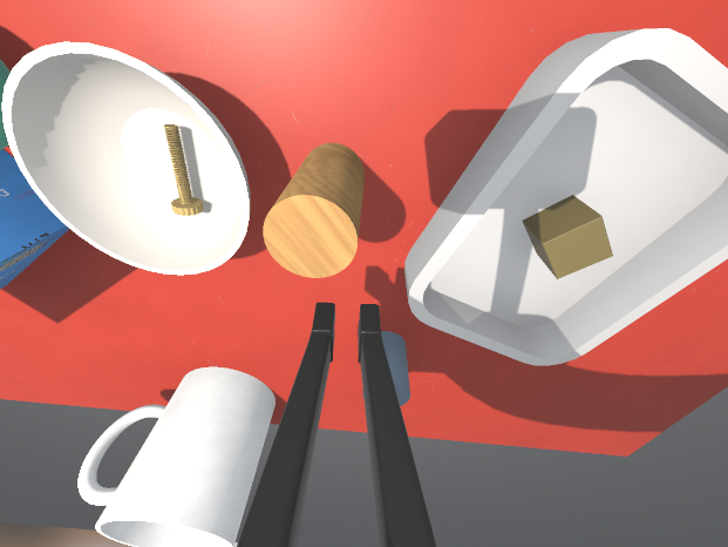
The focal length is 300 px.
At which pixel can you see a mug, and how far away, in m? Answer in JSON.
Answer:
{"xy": [186, 466], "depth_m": 0.196}

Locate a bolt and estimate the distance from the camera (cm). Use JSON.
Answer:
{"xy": [185, 200], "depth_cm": 15.0}

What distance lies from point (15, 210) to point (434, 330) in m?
0.247

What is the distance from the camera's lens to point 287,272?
192 millimetres

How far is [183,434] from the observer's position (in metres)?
0.210

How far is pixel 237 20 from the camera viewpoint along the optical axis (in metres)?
0.118

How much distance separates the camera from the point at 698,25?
115 millimetres

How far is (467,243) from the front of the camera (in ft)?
0.561

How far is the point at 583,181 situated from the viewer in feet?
0.485

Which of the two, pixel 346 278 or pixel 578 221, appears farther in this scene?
pixel 346 278

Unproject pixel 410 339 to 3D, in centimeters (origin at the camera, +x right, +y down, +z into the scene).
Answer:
(3.6, 5.0, 22.6)

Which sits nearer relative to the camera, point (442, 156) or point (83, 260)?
point (442, 156)

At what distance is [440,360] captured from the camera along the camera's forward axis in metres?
0.239

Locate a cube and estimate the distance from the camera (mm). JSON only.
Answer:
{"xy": [569, 236], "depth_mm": 138}

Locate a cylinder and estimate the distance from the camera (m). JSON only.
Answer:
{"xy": [318, 214], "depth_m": 0.094}

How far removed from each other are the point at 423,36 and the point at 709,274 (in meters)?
0.216

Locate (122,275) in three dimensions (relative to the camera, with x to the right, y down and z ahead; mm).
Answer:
(-163, 1, 199)

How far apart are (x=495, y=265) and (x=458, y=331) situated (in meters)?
0.045

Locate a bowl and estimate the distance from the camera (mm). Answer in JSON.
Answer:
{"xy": [122, 157], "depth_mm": 148}

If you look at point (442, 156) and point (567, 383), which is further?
point (567, 383)

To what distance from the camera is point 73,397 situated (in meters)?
0.297

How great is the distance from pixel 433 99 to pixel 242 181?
91mm

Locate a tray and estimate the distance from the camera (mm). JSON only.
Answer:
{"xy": [601, 156], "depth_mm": 141}
